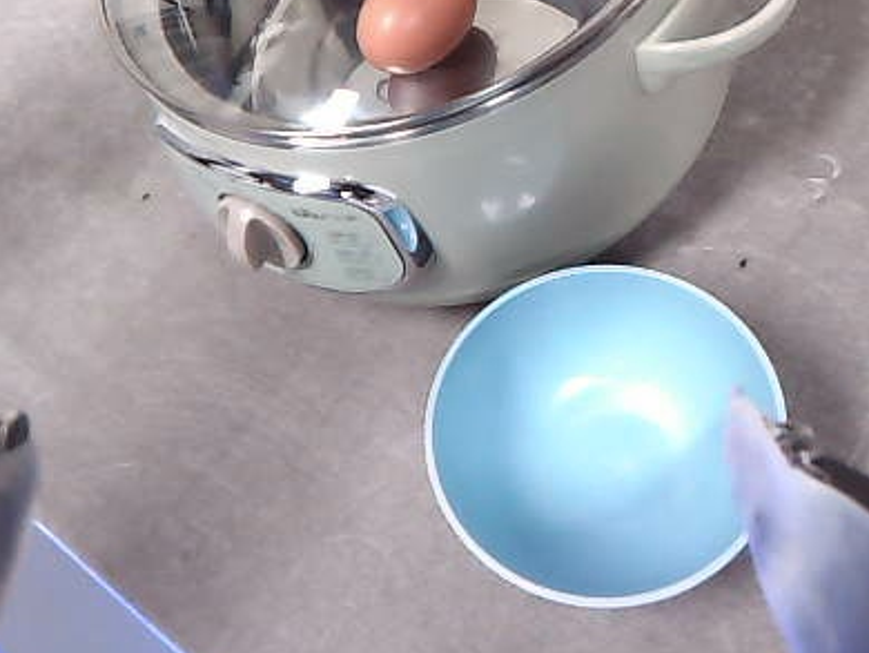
how far forward must the claw go to be level with the brown egg at column 415, row 14
Give it in meters. Digits only.
0.310
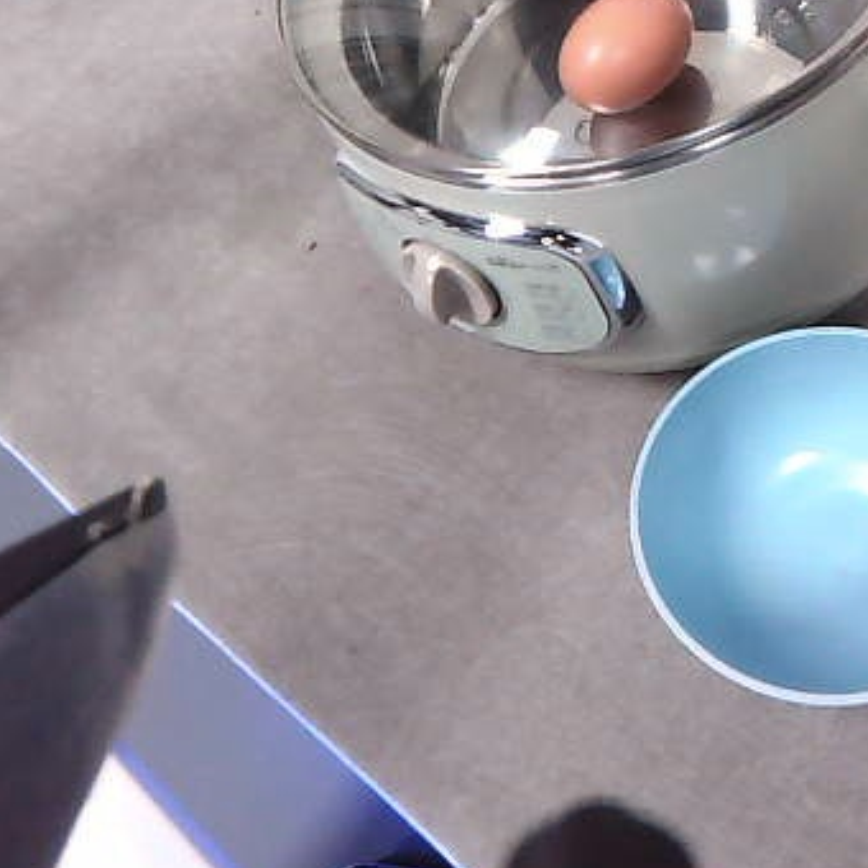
how far forward must the claw go to be level with the egg at column 626, row 47
Give it in meters. Digits only.
0.320
